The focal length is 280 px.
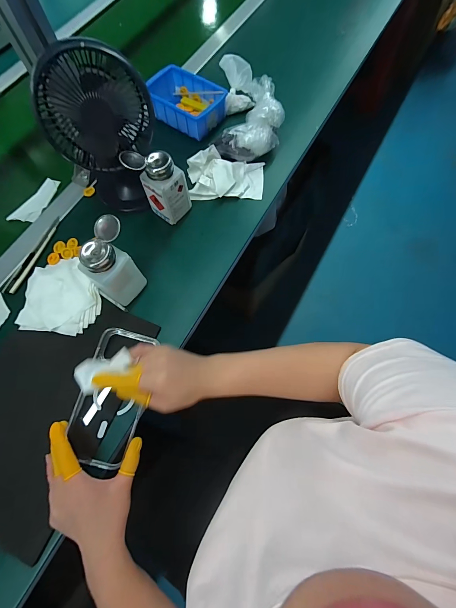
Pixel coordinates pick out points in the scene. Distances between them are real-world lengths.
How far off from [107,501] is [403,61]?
2.097 m

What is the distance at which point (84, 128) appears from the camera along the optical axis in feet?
1.319

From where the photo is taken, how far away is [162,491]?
1.568 ft

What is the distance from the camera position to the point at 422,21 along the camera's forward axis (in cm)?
134.8

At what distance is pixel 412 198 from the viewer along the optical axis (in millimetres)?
1474

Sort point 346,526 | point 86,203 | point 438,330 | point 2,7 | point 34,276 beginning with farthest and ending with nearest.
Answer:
1. point 438,330
2. point 86,203
3. point 34,276
4. point 2,7
5. point 346,526

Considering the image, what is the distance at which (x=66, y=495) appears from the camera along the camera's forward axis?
0.307 metres

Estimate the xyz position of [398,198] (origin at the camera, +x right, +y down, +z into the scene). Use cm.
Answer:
(89.2, -55.2, 148.8)

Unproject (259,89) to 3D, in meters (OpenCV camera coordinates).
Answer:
(0.056, -0.382, 0.507)

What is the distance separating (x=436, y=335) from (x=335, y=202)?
0.802 meters

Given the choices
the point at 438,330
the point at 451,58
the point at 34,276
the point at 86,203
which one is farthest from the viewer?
the point at 451,58

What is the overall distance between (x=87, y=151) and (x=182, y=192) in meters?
0.147

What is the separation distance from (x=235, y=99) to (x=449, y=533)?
0.659 m

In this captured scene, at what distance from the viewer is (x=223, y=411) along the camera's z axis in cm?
55.2

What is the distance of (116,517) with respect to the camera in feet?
1.043

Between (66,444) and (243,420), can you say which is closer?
(66,444)

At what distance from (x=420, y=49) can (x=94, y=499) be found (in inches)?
89.13

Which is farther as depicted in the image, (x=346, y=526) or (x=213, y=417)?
(x=213, y=417)

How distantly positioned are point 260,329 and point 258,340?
4.3 cm

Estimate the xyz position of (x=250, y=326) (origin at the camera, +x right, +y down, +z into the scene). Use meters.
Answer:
(0.090, 0.092, 1.153)

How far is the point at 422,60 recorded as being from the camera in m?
1.617

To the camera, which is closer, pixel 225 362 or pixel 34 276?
pixel 225 362

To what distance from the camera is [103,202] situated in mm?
503
